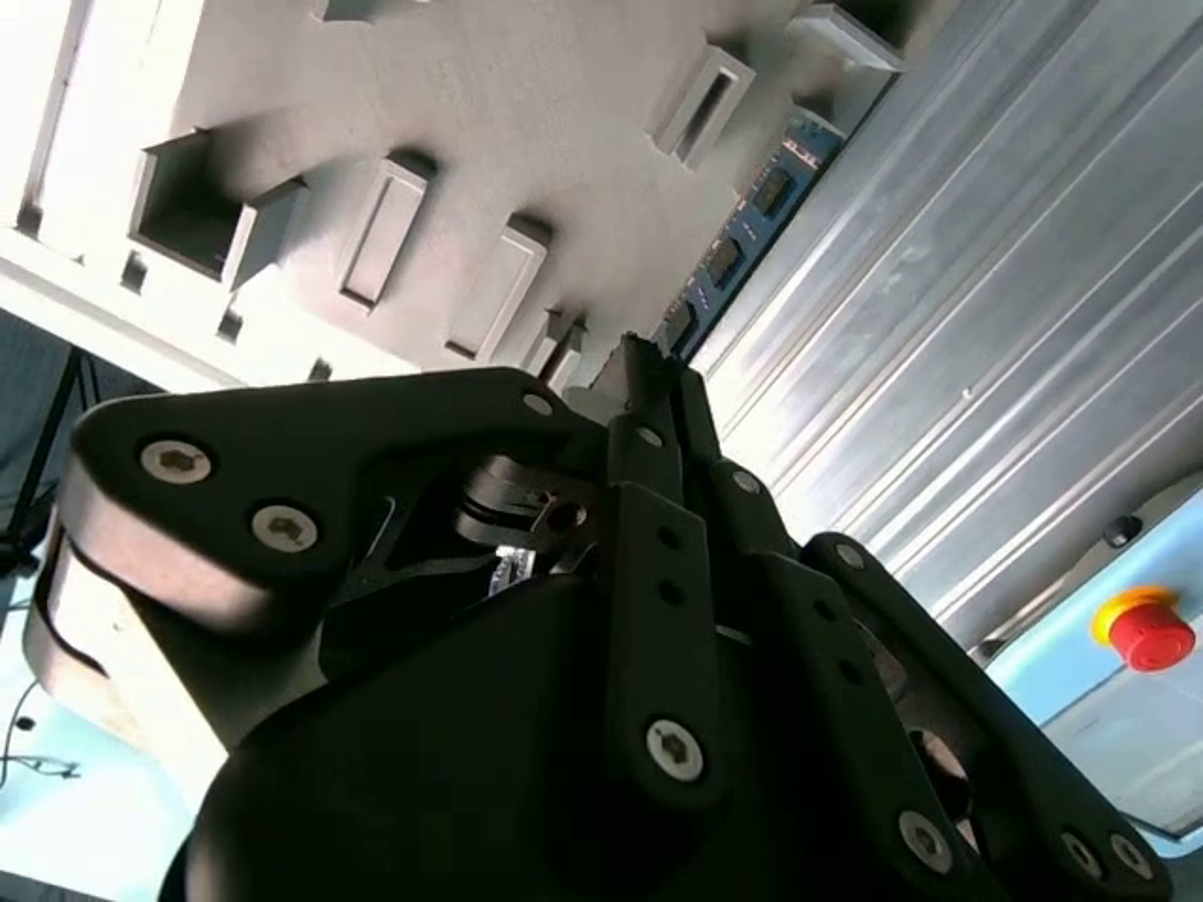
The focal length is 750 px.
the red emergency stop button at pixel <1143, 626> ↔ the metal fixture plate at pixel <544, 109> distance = 32 centimeters
